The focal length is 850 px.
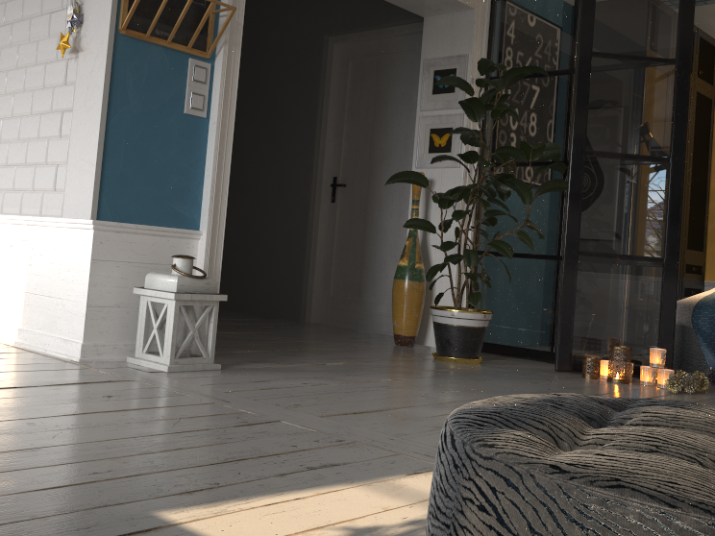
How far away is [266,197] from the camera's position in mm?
7098

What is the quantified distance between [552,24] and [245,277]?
3.32 metres

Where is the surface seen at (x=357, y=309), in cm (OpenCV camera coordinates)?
(0, 32, 653)

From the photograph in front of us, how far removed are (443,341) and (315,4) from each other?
11.1 feet

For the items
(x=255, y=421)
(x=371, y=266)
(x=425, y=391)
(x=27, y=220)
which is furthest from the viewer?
(x=371, y=266)

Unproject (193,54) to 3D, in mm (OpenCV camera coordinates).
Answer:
(-756, -986, 3851)

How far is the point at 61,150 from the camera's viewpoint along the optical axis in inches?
146

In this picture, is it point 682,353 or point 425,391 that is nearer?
point 425,391

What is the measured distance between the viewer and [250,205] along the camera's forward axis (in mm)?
7231

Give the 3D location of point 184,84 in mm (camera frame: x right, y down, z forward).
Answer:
(-793, -846, 3845)

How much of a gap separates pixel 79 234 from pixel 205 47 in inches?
41.4

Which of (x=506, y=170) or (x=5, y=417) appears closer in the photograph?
(x=5, y=417)

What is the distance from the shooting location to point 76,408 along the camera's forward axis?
2561mm

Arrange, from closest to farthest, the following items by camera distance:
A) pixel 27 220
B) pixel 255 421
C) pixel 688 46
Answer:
pixel 255 421, pixel 27 220, pixel 688 46

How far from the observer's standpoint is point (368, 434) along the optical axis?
2.58m

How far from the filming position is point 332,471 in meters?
2.10

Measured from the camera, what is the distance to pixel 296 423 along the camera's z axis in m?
2.66

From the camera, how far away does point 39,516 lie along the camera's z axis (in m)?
1.57

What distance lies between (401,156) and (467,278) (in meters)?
1.73

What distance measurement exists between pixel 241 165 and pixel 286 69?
931 mm

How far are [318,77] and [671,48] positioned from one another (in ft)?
9.58

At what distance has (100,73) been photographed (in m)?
3.54

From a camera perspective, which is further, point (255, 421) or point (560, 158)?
point (560, 158)
